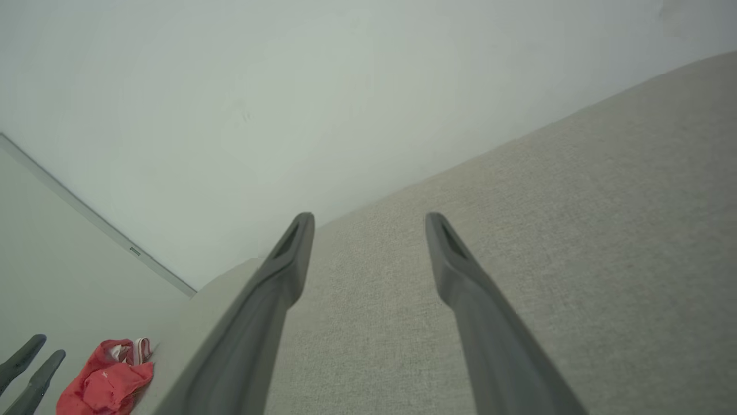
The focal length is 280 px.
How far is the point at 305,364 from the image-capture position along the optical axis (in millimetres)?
281

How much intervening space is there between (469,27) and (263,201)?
1.975 ft

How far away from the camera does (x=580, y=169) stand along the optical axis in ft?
0.911

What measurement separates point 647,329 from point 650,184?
0.131m

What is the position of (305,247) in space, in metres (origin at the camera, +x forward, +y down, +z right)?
(0.093, 0.014, -0.020)

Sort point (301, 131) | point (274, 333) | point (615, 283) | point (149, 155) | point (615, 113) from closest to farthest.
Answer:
point (274, 333) < point (615, 283) < point (615, 113) < point (301, 131) < point (149, 155)

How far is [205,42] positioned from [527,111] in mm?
637

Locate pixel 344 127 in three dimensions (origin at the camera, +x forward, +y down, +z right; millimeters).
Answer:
(595, -162, -48)

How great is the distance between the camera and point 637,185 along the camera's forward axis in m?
0.228

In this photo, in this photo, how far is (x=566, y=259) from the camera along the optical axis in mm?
214

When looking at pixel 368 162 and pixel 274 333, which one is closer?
pixel 274 333

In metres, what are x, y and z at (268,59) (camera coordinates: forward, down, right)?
(0.545, -0.281, -0.191)

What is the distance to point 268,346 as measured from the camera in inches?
2.66

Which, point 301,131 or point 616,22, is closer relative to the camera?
point 616,22

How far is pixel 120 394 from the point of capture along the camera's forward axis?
0.411 metres

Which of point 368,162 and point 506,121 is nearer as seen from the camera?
point 506,121

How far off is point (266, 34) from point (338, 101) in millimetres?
176

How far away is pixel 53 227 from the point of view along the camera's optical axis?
78.5 cm

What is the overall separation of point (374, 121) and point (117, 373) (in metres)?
0.639

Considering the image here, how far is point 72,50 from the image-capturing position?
597 millimetres

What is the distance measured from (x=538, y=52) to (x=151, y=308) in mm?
1270

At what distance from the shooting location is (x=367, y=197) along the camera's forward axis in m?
0.686

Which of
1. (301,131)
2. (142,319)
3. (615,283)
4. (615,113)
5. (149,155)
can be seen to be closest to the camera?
(615,283)
